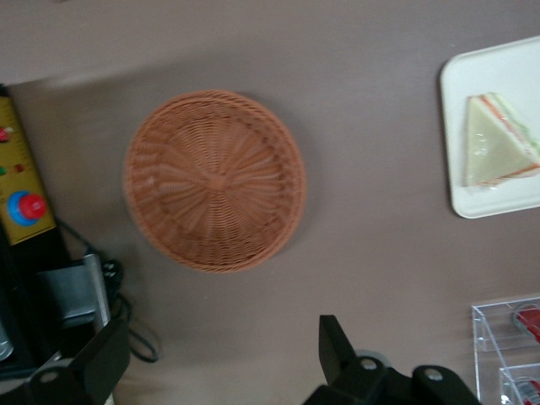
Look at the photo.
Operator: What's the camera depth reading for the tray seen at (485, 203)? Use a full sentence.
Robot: From the lens, the tray seen at (485, 203) is about 55.1 cm away.
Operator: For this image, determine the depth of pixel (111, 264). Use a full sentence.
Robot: Measured from the camera, pixel (111, 264) is 60.3 cm away.
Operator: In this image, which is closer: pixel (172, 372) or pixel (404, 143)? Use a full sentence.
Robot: Comparing how far pixel (172, 372) and pixel (404, 143) are from the camera, the nearer is pixel (404, 143).
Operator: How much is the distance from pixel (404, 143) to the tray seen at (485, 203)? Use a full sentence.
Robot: The 3D distance between pixel (404, 143) and the tray seen at (485, 203) comes to 17.5 cm.
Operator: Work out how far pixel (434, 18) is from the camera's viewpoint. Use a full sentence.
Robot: In this image, the depth of pixel (434, 18) is roughly 49.3 cm.
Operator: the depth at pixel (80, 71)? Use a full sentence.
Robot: Pixel (80, 71) lies at roughly 54.0 cm from the camera.
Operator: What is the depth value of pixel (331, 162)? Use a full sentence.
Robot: From the lens, pixel (331, 162) is about 55.3 cm away.
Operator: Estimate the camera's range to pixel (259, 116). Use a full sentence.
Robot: The camera is separated from pixel (259, 116) by 48.9 cm.
